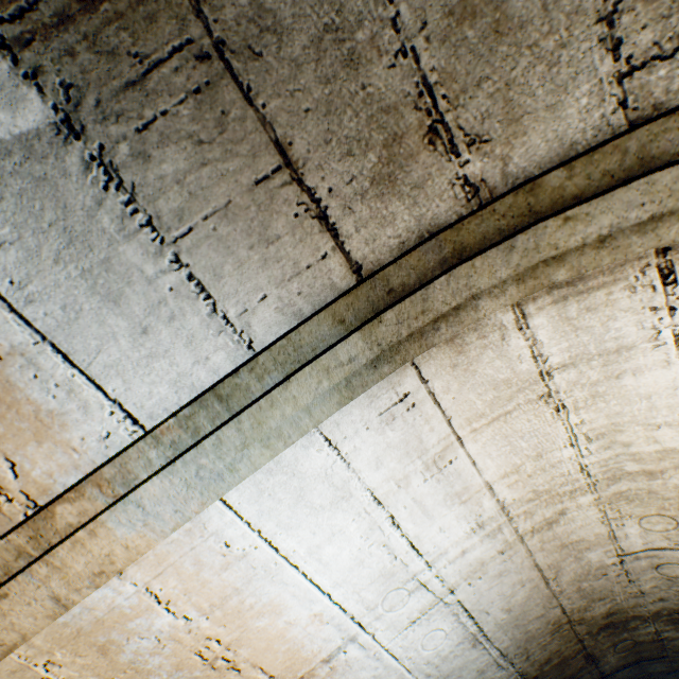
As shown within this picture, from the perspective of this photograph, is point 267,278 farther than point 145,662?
No

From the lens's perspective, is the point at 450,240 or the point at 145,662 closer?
the point at 450,240

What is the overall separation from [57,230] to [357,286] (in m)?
0.65

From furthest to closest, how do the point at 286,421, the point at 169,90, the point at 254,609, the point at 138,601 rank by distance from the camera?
the point at 254,609 → the point at 138,601 → the point at 286,421 → the point at 169,90

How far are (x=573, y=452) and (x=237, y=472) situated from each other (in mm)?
1098

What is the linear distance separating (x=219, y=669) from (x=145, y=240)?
136 cm

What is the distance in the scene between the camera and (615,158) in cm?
69

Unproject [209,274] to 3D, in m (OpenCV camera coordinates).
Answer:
(-0.31, -0.15, 0.80)

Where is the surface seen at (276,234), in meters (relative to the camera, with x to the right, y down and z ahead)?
(-0.15, -0.25, 0.81)

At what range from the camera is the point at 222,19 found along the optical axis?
66 cm

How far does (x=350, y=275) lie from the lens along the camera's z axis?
87 centimetres

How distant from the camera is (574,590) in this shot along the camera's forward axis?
148cm

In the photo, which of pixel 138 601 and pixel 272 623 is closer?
pixel 138 601

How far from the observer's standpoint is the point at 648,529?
1300 mm

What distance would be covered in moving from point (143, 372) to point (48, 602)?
0.65 meters

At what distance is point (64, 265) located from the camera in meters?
0.72

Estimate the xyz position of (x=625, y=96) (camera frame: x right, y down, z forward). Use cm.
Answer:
(56, -47, 66)

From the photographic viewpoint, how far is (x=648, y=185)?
68 cm

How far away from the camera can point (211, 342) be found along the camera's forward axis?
84cm

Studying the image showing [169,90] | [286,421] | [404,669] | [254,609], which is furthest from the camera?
[404,669]

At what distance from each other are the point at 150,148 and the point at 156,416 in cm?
61

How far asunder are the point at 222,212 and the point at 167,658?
4.37 feet

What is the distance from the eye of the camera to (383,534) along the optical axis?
115 centimetres
